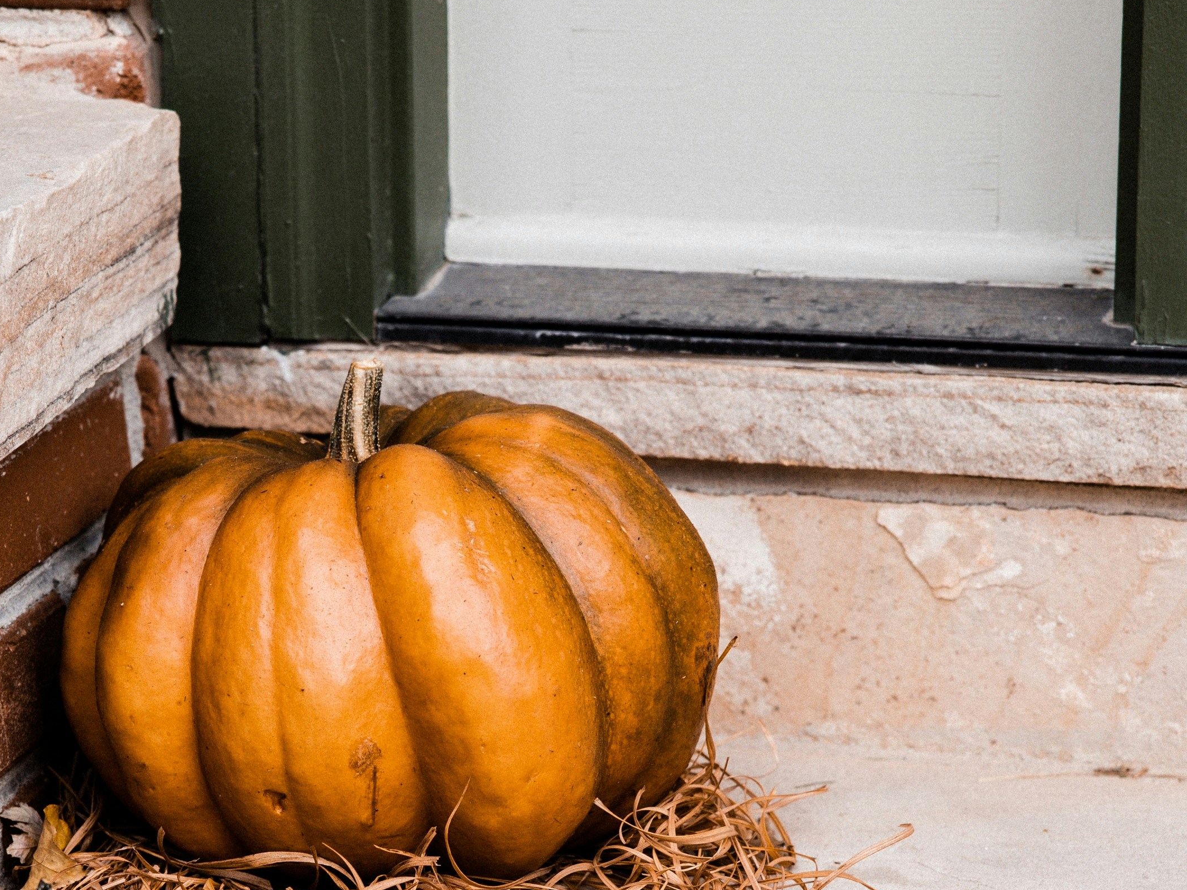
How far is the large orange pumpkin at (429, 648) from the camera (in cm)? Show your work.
Opposite edges: (63, 628), (718, 624)
Actual size ≈ 27.1 cm
Size in pixels = √((718 - 63)² + (628 - 624)²) = 655 px
Focal length ≈ 6410 px
Depth = focal length × actual size / size in pixels = 6410 × 27.1 / 655 = 265.2 cm
